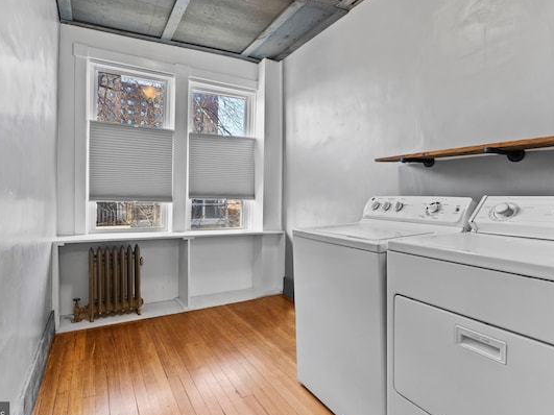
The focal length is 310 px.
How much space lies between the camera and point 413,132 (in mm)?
2055

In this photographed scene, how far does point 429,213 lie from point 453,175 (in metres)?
0.30

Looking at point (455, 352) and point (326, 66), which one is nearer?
point (455, 352)

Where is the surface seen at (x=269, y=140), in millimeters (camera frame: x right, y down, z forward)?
(-86, -764, 3487)

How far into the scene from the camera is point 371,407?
139cm

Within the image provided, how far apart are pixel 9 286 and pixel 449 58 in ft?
8.22

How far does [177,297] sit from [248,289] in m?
0.79

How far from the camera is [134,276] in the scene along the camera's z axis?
2883 millimetres

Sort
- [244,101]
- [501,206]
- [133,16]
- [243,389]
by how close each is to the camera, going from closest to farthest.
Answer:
1. [501,206]
2. [243,389]
3. [133,16]
4. [244,101]

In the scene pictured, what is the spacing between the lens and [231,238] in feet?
11.4

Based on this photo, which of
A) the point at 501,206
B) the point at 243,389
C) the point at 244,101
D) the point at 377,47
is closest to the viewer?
the point at 501,206

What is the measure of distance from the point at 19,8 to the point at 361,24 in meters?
2.20

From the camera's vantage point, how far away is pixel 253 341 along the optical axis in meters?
2.39

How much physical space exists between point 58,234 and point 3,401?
1874mm

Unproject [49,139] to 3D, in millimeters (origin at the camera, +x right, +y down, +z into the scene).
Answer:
(-1666, -501, 2222)

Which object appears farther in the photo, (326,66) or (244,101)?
(244,101)

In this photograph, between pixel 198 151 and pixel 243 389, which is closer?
pixel 243 389

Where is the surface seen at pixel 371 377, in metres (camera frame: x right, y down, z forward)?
(0.42, 0.75, 1.38)

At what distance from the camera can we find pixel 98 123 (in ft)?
9.31

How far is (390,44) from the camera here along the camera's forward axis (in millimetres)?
2199

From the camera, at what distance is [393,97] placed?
7.15 ft

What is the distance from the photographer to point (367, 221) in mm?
2104

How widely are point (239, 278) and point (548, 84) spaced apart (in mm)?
3031
